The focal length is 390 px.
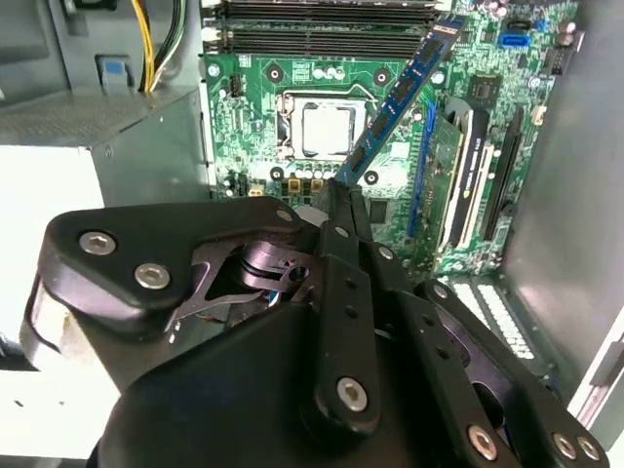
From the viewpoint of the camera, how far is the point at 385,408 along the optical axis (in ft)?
0.241

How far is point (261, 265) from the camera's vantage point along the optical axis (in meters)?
0.111

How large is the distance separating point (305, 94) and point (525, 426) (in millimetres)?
243

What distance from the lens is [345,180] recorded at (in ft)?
0.559

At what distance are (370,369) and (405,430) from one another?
0.51 inches

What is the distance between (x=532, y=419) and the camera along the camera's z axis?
8.3 cm

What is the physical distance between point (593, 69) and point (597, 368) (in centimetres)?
17.4

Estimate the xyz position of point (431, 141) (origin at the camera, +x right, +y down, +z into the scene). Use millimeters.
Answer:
(85, -63, 270)

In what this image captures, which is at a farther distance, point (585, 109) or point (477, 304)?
point (477, 304)

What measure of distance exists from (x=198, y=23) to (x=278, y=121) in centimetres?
8.4

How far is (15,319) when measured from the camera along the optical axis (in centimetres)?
20.1

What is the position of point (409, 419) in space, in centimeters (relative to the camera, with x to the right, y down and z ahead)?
(1.9, 3.6, 7.3)

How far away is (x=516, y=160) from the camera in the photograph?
0.956 feet

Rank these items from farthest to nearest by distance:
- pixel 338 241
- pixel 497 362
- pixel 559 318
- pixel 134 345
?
1. pixel 559 318
2. pixel 338 241
3. pixel 497 362
4. pixel 134 345

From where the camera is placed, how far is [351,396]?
0.208ft

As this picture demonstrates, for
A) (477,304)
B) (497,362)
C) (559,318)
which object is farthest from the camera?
(477,304)

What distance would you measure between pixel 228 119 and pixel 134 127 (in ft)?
0.347

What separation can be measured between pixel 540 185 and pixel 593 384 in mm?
146

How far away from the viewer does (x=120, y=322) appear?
68mm

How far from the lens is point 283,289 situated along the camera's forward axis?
0.114 m

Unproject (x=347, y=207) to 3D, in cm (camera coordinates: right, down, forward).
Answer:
(1.4, -0.9, 14.9)

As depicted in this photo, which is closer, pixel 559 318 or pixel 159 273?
pixel 159 273

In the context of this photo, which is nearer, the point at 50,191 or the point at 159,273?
the point at 159,273
